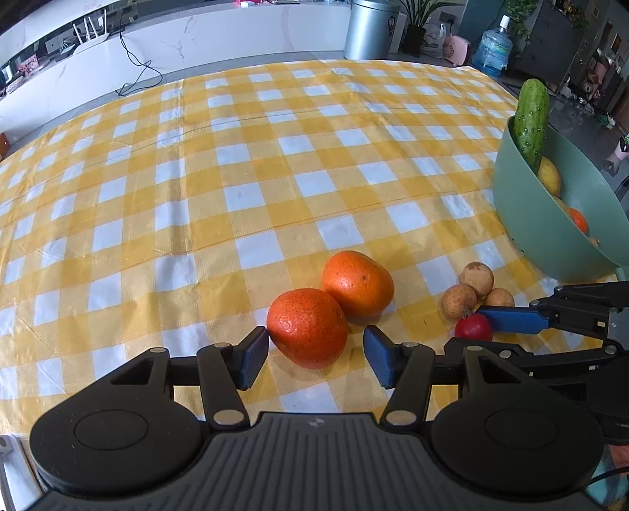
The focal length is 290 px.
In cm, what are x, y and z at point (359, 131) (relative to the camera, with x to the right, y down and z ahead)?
(4.7, -14.2, 29.3)

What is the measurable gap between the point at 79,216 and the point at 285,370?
23.3cm

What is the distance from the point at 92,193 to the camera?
22.0 cm

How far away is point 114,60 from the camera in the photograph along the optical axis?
0.91 metres

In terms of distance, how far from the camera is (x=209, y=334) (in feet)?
0.56

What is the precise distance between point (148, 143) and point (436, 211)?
0.30m

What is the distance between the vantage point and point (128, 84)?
3.477 ft

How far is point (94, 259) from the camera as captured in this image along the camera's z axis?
0.614 feet

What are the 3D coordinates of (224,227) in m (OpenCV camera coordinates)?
(-0.069, -0.026, 0.213)

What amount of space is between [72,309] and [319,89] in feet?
1.21

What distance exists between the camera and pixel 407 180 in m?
0.26

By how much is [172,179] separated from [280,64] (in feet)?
0.91

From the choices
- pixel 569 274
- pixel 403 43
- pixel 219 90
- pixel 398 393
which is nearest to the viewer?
pixel 398 393

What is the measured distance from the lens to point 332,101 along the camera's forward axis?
0.32 meters

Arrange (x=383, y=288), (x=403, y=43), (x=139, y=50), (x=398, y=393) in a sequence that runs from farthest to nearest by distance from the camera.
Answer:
1. (x=403, y=43)
2. (x=139, y=50)
3. (x=383, y=288)
4. (x=398, y=393)

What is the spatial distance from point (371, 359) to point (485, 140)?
0.36m

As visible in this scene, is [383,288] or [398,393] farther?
[383,288]

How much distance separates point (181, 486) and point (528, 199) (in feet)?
0.86

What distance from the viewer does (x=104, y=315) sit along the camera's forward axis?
167 mm

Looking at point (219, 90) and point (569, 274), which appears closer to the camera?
point (569, 274)

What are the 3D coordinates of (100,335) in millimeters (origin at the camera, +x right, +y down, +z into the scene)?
(-151, 51, 159)

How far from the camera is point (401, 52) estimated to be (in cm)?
152.9

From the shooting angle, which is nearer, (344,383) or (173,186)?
(344,383)
